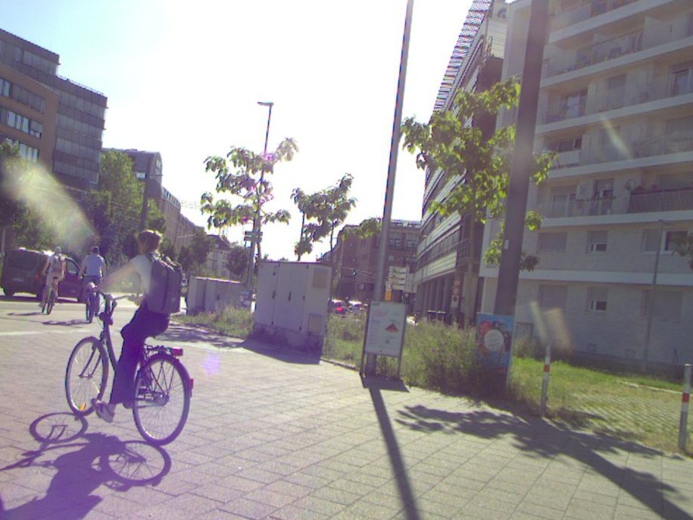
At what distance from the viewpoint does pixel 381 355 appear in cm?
1315

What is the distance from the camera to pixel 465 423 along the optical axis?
29.8 ft

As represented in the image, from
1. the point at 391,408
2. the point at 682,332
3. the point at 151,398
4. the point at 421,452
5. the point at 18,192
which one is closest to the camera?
the point at 151,398

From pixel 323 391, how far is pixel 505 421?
234 cm

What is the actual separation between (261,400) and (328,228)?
23739 millimetres

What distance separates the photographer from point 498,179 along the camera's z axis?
1616cm

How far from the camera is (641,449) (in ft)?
29.2

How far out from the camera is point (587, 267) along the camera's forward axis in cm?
4455

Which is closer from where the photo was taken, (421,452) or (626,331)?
(421,452)

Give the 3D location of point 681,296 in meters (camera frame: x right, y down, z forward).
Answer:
(16.16, 1.78, 40.38)

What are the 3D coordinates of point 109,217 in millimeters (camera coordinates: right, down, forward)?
(-14920, -2618, 45490)

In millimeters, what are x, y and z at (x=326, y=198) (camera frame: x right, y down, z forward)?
(-937, -2519, 32836)

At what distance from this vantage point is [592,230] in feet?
146

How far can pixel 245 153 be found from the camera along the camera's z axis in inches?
912

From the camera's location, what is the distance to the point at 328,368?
1370cm

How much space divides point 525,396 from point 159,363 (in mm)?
7636

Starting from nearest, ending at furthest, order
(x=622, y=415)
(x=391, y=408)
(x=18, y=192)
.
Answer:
(x=391, y=408)
(x=622, y=415)
(x=18, y=192)

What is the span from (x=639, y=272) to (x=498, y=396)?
105 ft

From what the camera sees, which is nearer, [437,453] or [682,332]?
[437,453]

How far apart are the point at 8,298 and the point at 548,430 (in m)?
22.3

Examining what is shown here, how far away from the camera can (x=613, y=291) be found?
43.5 m

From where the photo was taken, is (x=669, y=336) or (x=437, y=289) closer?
(x=669, y=336)

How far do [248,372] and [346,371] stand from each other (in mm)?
2723
